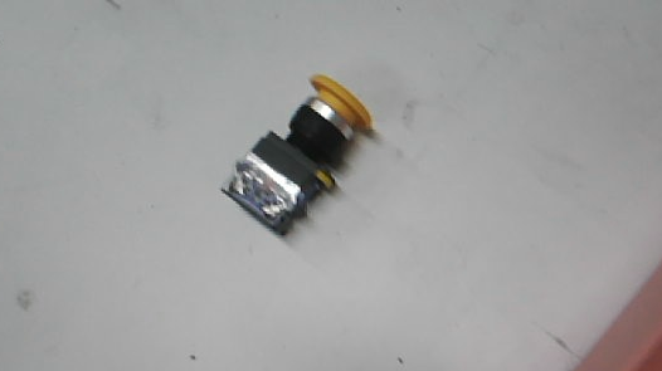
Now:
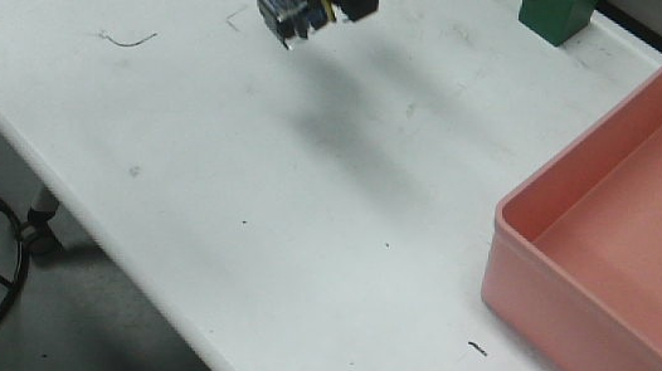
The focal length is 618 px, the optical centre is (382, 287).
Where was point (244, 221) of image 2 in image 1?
[193, 357]
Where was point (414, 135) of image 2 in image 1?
[416, 157]
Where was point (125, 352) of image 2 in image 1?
hidden
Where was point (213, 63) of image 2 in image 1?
[88, 78]
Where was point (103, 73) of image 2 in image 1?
out of view
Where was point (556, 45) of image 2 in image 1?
out of view
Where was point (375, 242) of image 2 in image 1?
[382, 360]
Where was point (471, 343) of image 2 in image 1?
out of view
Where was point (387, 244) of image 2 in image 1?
[399, 361]
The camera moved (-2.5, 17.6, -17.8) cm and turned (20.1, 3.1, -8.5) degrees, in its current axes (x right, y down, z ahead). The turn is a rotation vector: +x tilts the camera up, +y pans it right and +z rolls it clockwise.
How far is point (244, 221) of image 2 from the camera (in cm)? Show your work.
Same point in image 1: (193, 357)
Lens distortion: small
With the camera's turn undone = (193, 357) rotated by (-20.1, -3.1, 8.5) degrees = (107, 562)
Parallax in y = 562 - 221 = 341 px
Pixels from centre = 562 - 287 = 275 px
Depth = (focal length * move down - pixels from centre * move ahead) / parallax = (618 * 17.6 - 275 * (-17.8)) / 341 = (10876.8 - (-4895)) / 341 = 15771.8 / 341 = 46.3 cm
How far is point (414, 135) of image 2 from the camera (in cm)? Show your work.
Same point in image 1: (416, 157)
Lens distortion: small
With the camera's turn undone = (416, 157) rotated by (-20.1, -3.1, 8.5) degrees = (385, 379)
Parallax in y = 379 - 135 = 244 px
Pixels from centre = 379 - 287 = 92 px
Depth = (focal length * move down - pixels from centre * move ahead) / parallax = (618 * 17.6 - 92 * (-17.8)) / 244 = (10876.8 - (-1637.6)) / 244 = 12514.4 / 244 = 51.3 cm
